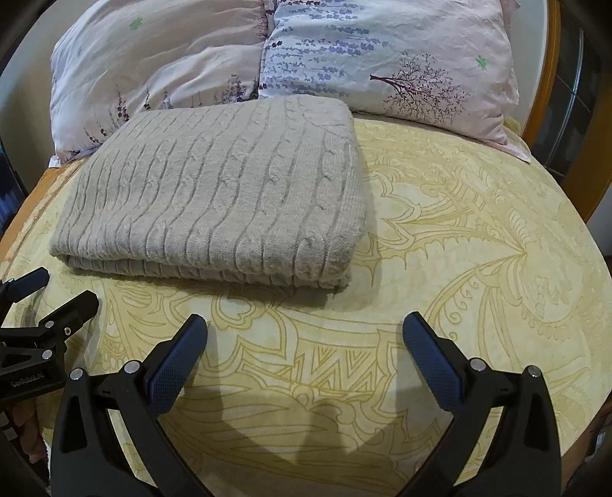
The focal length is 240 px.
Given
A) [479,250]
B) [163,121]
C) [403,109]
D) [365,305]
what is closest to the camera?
[365,305]

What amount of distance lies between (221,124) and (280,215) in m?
0.108

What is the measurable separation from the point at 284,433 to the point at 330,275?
7.5cm

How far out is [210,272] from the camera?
11.4cm

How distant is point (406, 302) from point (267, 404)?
89mm

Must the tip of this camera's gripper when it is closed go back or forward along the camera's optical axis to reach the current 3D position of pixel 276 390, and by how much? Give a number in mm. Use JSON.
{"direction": "back", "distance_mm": 35}

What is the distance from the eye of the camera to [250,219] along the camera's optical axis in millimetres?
108

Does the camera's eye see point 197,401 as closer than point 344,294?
Yes

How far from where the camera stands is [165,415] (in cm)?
7.9

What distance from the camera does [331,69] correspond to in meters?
0.237

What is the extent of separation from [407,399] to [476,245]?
0.125 meters

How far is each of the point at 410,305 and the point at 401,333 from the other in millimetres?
18

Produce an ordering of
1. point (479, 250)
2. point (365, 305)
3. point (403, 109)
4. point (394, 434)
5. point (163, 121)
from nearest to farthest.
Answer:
point (394, 434), point (365, 305), point (479, 250), point (163, 121), point (403, 109)

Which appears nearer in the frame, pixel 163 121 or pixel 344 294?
pixel 344 294

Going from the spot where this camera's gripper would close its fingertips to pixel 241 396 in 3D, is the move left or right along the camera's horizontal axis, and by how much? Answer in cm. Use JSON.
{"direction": "left", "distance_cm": 3.1}

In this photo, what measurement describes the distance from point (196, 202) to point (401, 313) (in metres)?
0.127

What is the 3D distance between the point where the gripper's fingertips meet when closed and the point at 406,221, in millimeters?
96

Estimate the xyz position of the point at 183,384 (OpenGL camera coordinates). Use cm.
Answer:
(-5.0, -5.6, -7.6)

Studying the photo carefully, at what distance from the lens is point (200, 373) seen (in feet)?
0.316

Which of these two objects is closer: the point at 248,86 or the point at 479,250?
the point at 479,250

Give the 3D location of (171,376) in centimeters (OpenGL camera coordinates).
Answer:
(-5.0, -4.8, -6.9)

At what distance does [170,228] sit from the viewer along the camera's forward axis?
104 millimetres

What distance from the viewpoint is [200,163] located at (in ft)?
0.422

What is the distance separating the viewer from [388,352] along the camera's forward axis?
10.4 cm

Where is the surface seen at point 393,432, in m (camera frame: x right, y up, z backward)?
(0.040, -0.085, -0.078)

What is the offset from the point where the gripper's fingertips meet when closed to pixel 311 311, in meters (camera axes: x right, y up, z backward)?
(0.002, 0.004, 0.010)

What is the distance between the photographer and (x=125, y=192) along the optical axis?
4.95 inches
